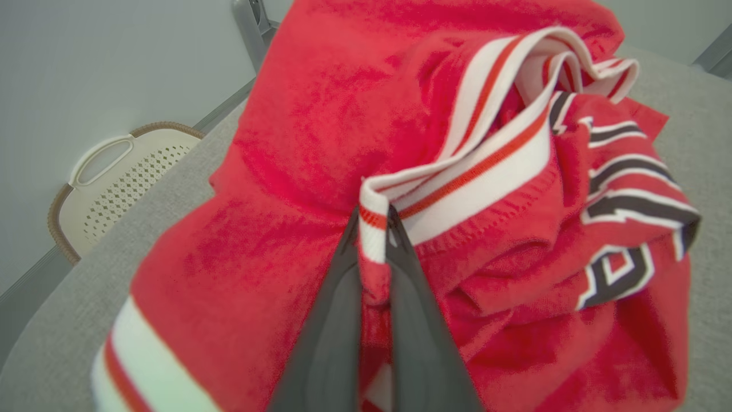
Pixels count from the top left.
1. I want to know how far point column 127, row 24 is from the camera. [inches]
17.5 inches
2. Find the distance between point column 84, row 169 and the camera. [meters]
0.465 meters
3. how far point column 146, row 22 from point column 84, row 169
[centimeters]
27.9 centimeters
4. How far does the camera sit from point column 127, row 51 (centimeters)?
46.2 centimeters
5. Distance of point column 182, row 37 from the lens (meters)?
0.525 meters
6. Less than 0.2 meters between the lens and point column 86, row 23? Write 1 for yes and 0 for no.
0
